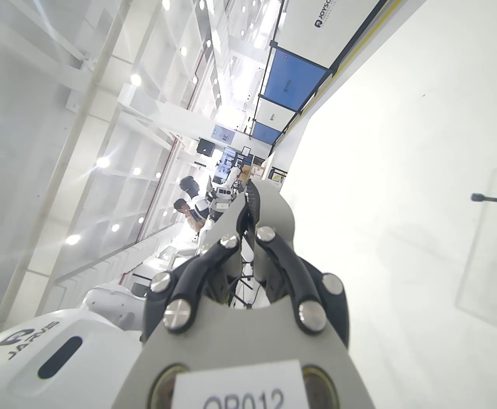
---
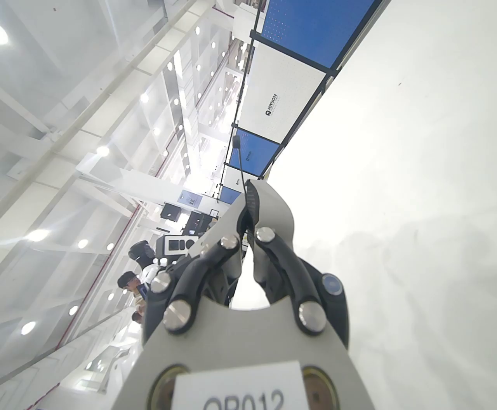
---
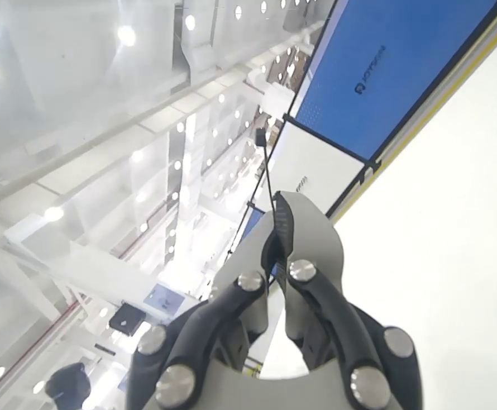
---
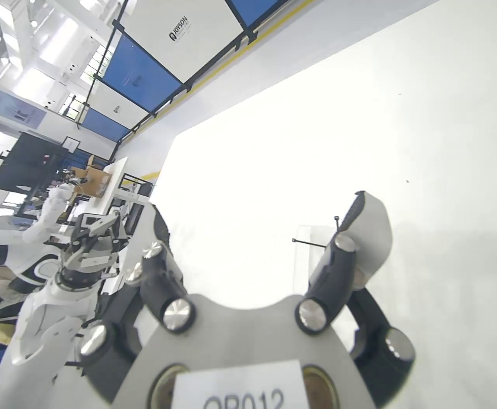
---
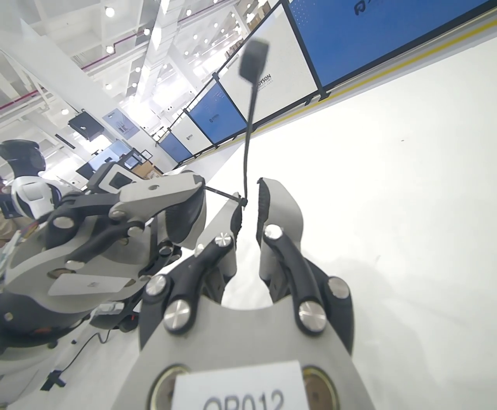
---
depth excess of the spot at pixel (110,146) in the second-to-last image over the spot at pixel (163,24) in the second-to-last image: 2643 millimeters
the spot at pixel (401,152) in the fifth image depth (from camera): 232 millimeters
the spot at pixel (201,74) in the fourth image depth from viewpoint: 2750 millimeters
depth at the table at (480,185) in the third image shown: 236 millimeters
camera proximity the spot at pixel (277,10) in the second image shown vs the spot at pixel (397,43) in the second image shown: the spot at pixel (397,43) in the second image shown
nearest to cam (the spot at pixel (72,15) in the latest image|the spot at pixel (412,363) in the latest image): the spot at pixel (412,363) in the latest image
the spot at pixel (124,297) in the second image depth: 7239 millimeters
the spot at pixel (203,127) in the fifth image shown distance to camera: 3979 millimeters
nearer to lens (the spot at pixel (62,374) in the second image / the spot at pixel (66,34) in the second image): the spot at pixel (66,34) in the second image
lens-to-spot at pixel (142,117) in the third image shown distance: 7960 millimeters
